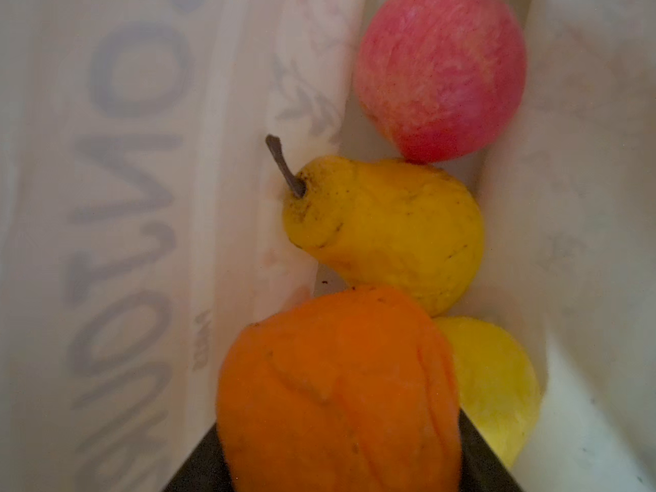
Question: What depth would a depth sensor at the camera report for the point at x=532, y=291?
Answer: 0.13 metres

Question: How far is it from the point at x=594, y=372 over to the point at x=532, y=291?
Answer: 0.03 metres

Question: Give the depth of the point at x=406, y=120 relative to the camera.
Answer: 0.13 metres

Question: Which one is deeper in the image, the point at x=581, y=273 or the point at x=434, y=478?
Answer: The point at x=581, y=273

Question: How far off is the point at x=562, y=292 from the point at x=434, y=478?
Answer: 0.09 metres

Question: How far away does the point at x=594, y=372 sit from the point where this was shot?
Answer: 0.11 metres

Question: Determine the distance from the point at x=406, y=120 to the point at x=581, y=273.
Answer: 0.08 metres

